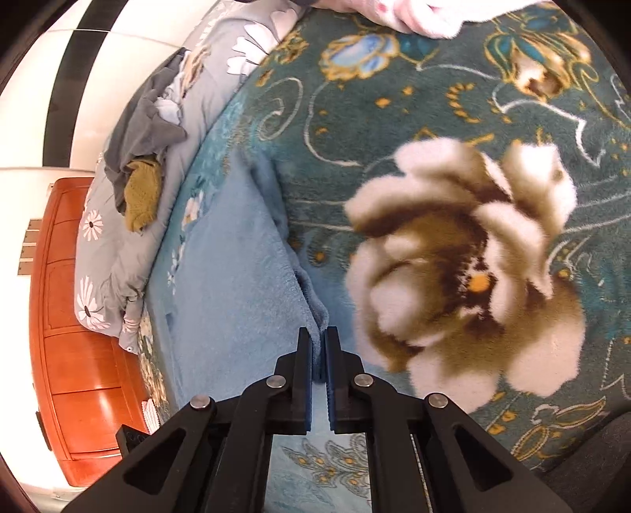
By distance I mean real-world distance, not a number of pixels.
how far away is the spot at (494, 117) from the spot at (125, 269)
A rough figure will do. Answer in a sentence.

As the crow flies, the spot at (125, 269) to the spot at (494, 117) is 29 inches.

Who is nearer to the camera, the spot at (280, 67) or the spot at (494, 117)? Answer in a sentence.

The nearer to the camera, of the spot at (280, 67) and the spot at (494, 117), is the spot at (494, 117).

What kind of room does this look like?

A bedroom

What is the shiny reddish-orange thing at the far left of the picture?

A headboard

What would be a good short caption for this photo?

Gripper holding a blue cloth on a bed

